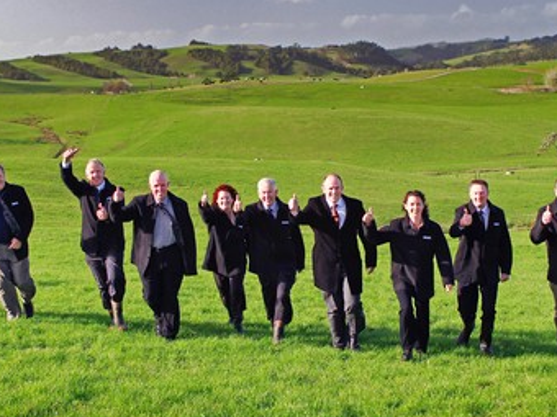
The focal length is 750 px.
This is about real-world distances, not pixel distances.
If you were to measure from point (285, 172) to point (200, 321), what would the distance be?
33934 mm

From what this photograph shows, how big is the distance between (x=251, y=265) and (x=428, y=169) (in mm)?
51544

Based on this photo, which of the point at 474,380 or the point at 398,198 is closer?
the point at 474,380

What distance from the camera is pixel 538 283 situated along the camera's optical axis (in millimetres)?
20595

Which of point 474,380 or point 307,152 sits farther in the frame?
point 307,152

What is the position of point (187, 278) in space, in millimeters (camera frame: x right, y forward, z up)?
(-2320, 19192, -1798)

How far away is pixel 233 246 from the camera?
13.4m

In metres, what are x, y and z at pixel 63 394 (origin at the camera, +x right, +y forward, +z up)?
(-2.57, 8.99, -2.23)

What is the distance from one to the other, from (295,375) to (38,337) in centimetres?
422

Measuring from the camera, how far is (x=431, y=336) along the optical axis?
1310 cm

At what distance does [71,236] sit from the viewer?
2737cm

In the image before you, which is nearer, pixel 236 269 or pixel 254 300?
pixel 236 269

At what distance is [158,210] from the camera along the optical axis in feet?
41.4

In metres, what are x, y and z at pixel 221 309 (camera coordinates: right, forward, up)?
(-1.12, 14.96, -2.02)

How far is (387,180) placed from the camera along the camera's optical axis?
155 feet

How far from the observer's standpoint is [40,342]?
11.4 meters

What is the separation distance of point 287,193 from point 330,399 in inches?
1292

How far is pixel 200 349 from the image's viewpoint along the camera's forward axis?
11348 mm

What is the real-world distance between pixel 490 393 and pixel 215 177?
3636cm

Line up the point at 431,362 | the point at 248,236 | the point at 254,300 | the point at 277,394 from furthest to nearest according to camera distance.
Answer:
the point at 254,300 > the point at 248,236 > the point at 431,362 > the point at 277,394

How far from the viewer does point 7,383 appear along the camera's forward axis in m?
9.31

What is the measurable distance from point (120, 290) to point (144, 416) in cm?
450

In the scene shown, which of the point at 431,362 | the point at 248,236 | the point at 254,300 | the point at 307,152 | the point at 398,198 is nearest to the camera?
the point at 431,362
